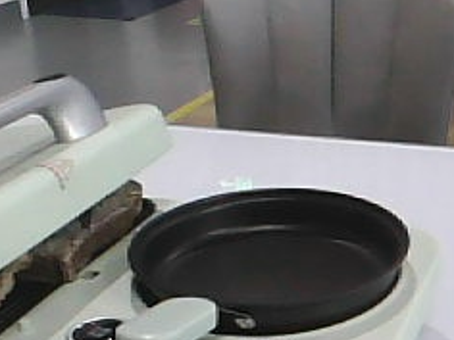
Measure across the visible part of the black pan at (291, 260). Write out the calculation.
Real size ≈ 15.5 cm
Opposite edges: (129, 261), (403, 261)
Apparent size = 403 − 129 = 274 px
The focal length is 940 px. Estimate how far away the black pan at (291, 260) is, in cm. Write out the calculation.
Distance = focal length × real size / apparent size = 940 × 15.5 / 274 = 53.2 cm
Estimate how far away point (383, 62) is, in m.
1.822
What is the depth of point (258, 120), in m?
1.839
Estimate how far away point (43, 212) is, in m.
0.495
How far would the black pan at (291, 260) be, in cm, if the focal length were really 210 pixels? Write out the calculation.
Distance = focal length × real size / apparent size = 210 × 15.5 / 274 = 11.9 cm
